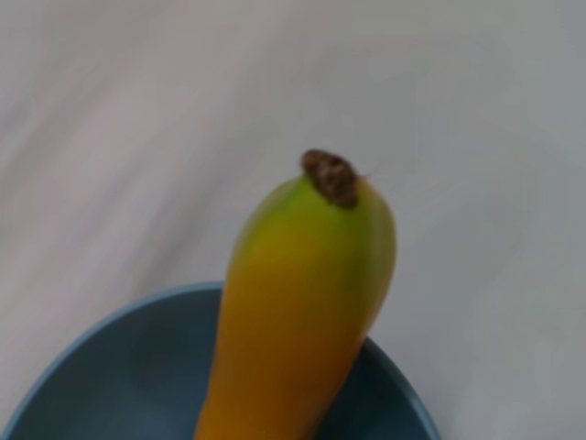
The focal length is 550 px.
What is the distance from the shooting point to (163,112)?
0.349 m

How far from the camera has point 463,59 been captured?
0.317 meters

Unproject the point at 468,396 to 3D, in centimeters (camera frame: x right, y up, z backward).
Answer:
(7.3, -7.6, -24.1)

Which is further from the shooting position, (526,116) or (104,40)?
(104,40)

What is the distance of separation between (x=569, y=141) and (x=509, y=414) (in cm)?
13.9

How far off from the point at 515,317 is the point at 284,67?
19.7 centimetres

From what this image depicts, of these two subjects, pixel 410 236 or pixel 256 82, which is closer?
pixel 410 236

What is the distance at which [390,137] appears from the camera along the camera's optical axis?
30.6 centimetres

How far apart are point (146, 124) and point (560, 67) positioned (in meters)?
0.241

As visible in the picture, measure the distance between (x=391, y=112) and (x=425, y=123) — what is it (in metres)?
0.020

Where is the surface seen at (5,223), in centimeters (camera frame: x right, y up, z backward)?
(-17.6, -0.1, -33.7)

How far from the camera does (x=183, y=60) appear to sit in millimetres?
363

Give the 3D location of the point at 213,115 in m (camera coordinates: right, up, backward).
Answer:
(-0.052, 0.064, -0.339)

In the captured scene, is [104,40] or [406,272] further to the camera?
[104,40]

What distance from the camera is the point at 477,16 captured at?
32.7 cm

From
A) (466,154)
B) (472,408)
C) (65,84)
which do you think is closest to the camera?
(472,408)

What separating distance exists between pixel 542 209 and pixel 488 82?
0.080 metres

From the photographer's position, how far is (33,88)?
382 millimetres

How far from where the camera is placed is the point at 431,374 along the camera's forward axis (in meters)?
0.248

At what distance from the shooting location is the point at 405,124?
308 millimetres

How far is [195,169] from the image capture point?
0.325 m

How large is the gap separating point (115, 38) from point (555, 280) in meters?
0.315

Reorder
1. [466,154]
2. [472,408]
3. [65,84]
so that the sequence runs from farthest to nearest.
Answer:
[65,84] > [466,154] > [472,408]
